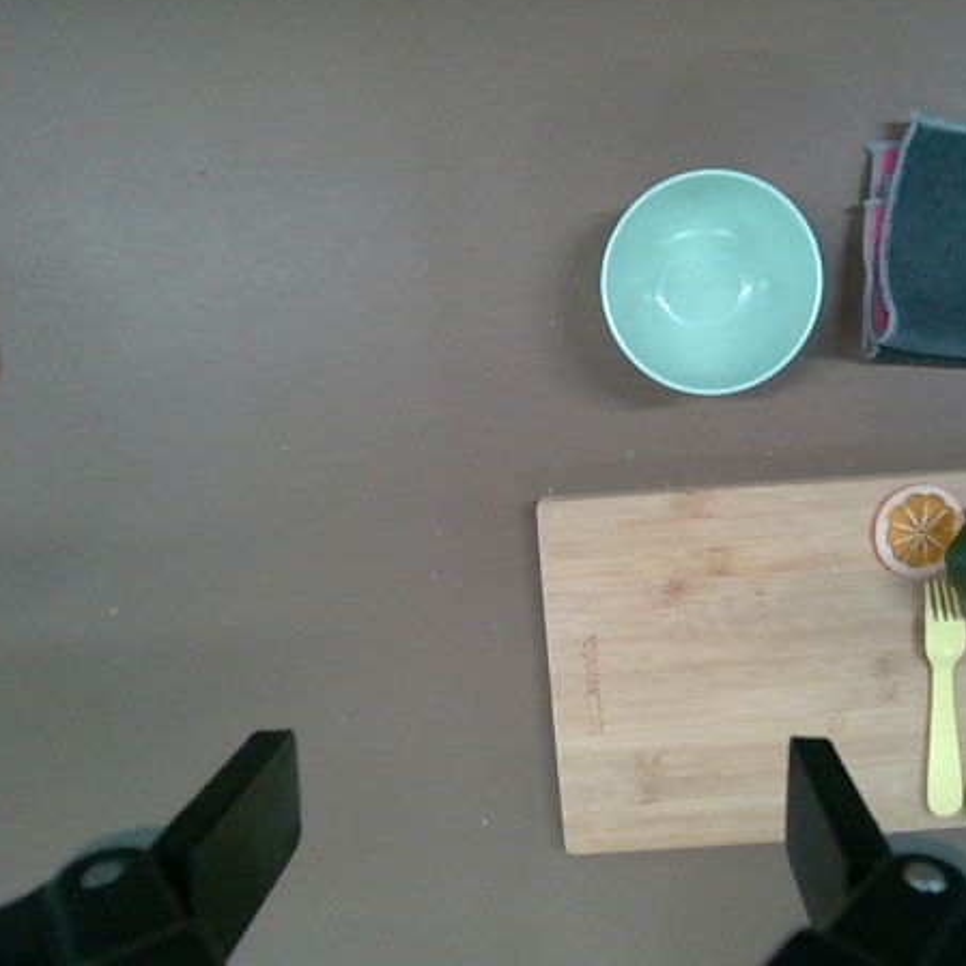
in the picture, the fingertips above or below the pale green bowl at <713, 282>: below
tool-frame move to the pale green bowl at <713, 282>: 0.08 metres to the right / 0.12 metres up / 0.34 metres forward
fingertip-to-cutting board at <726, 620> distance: 0.37 metres
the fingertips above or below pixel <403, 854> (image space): above
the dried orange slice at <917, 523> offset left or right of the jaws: 0.20 metres to the right
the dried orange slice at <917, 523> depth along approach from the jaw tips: 0.34 metres
